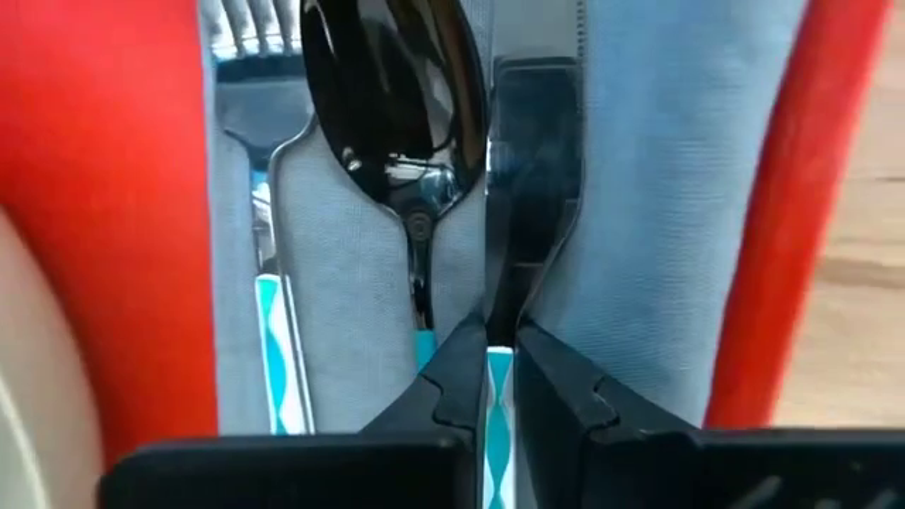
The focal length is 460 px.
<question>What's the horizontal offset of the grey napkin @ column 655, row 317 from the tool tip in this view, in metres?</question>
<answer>Estimate: 0.032 m right.</answer>
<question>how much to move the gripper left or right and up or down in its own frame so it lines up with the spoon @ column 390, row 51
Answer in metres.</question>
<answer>Shift 0.024 m left and 0.062 m up.</answer>
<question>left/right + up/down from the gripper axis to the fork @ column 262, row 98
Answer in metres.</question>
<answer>Move the gripper 0.055 m left and 0.053 m up.</answer>
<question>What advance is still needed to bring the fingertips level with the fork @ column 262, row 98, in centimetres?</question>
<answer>1.3 cm.</answer>
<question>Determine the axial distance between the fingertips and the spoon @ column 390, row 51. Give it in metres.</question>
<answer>0.007 m or so.</answer>
